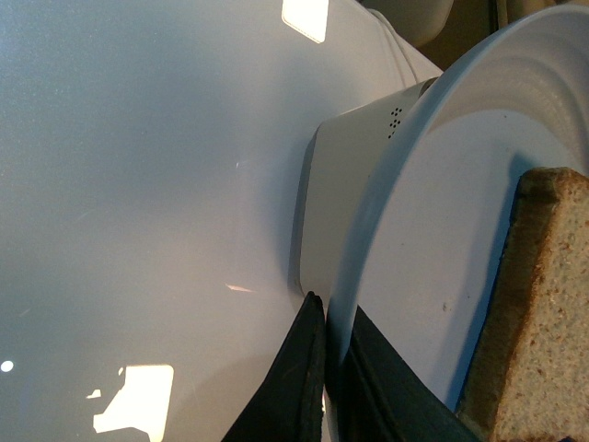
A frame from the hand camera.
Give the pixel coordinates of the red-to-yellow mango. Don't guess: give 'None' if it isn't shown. None
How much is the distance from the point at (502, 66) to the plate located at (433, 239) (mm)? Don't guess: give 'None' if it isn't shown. 63
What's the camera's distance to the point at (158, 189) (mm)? 354
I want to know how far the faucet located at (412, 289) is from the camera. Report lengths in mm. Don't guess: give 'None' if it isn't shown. None
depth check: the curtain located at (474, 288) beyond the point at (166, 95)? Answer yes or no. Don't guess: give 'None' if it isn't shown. None
